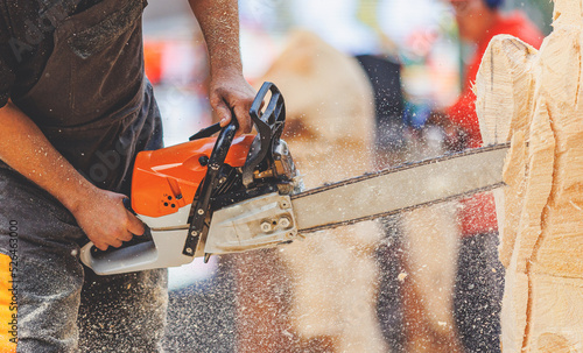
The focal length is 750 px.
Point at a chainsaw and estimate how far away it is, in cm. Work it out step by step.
Location: (266, 195)
Opposite edges: (81, 251), (500, 163)
Span in the image = √((500 - 81)² + (251 - 163)²) = 428 px
Real span ≈ 80.0 cm
Depth = focal length · real span / span in the image = 750 · 80.0 / 428 = 140.2 cm
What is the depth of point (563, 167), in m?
1.385
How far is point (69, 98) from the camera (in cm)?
139.9
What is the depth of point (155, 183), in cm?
138.6
